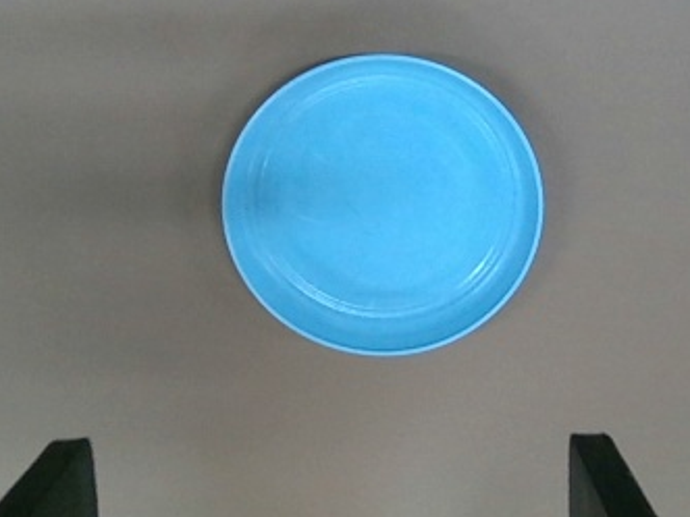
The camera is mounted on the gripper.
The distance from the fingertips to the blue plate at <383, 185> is 13.8 in.
